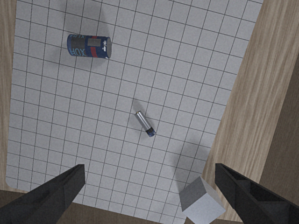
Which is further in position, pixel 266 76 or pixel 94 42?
pixel 266 76

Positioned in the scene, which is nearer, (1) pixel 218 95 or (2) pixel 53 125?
(1) pixel 218 95

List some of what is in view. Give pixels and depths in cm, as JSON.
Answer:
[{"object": "battery", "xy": [145, 123], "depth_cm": 31.0}, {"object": "block", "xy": [201, 202], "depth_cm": 30.1}]

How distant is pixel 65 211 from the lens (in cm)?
131.1

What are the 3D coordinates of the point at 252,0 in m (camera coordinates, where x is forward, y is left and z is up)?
(0.273, -0.161, 0.174)

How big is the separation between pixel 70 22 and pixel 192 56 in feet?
0.694

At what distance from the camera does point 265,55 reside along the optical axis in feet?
0.954

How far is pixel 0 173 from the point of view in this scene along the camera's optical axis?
0.361 meters

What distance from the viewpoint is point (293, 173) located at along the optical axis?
1172 millimetres

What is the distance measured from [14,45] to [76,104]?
0.143 m

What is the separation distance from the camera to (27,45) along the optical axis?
0.987 ft

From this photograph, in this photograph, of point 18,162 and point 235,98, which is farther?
point 18,162

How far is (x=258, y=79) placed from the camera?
0.984 feet

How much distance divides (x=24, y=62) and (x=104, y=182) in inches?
10.53

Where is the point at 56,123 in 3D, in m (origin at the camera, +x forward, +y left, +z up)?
(0.331, 0.175, -0.021)

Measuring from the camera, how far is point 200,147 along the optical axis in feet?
1.085

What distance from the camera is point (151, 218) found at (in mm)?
371

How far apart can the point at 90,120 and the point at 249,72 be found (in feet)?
0.960
